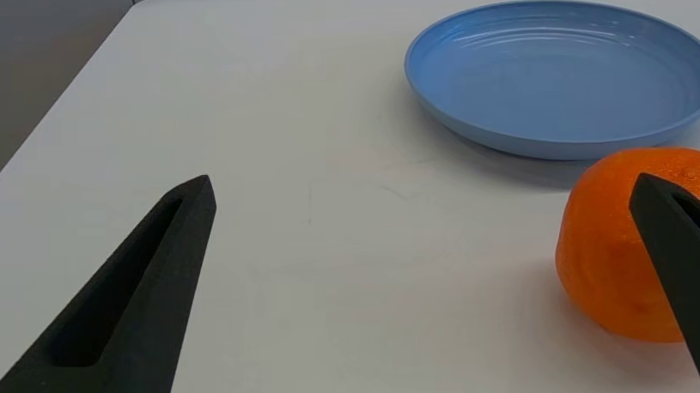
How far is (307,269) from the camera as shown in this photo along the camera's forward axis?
282 millimetres

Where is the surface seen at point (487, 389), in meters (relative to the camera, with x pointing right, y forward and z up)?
(0.056, 0.218, -0.078)

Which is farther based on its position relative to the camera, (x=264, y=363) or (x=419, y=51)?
(x=419, y=51)

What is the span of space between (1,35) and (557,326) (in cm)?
68.5

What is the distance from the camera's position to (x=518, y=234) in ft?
0.927

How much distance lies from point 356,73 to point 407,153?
11.6 centimetres

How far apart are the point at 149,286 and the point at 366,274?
193 mm

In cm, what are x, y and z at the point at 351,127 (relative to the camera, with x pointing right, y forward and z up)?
(0.2, 37.8, 4.6)

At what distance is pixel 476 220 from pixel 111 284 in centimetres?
23.1

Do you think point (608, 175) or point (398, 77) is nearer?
point (608, 175)

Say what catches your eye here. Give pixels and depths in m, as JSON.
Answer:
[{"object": "orange", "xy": [622, 258], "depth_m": 0.201}, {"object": "blue plate", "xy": [563, 75], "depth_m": 0.388}]

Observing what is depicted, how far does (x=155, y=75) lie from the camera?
0.472 metres

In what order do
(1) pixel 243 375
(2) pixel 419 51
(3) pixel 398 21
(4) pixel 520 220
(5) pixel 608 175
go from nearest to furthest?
(5) pixel 608 175 → (1) pixel 243 375 → (4) pixel 520 220 → (2) pixel 419 51 → (3) pixel 398 21

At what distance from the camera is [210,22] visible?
1.792ft

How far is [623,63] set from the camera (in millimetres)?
390

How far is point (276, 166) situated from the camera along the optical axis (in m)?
0.354

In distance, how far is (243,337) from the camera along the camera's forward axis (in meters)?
0.253

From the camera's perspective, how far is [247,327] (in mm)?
258
